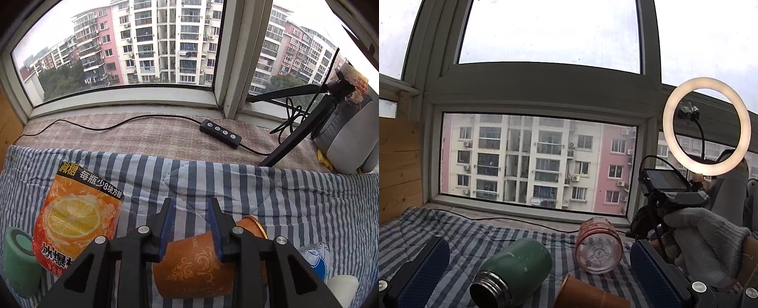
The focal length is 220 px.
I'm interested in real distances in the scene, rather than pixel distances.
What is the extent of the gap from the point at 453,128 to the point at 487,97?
6.93 inches

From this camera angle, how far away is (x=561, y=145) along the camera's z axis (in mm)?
664

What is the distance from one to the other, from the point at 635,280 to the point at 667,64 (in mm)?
649

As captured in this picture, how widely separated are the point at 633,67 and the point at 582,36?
182mm

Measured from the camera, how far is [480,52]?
2.013 feet

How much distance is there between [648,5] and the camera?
1.957 ft

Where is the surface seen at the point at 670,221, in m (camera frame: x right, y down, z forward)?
(0.147, 0.090, 0.277)

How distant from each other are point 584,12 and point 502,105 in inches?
16.16

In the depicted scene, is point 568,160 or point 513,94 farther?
point 568,160

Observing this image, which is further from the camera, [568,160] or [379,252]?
[568,160]

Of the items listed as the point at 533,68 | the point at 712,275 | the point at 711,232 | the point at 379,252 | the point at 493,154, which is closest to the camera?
the point at 712,275

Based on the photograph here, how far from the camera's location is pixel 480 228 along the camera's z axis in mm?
455

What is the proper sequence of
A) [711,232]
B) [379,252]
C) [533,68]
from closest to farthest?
1. [711,232]
2. [379,252]
3. [533,68]

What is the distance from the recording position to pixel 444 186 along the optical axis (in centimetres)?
66.5

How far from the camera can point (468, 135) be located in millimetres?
658

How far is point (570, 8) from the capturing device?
0.61 m

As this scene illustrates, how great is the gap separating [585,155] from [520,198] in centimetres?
24.2

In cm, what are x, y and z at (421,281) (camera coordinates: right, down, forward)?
(-5.9, 5.1, 6.4)

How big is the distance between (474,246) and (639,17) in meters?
0.80

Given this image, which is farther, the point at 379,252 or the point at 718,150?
the point at 718,150

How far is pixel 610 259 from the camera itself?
347mm

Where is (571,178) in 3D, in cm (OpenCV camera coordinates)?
(1.1, 7.3, 67.1)

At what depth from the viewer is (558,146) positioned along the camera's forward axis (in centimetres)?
66.5
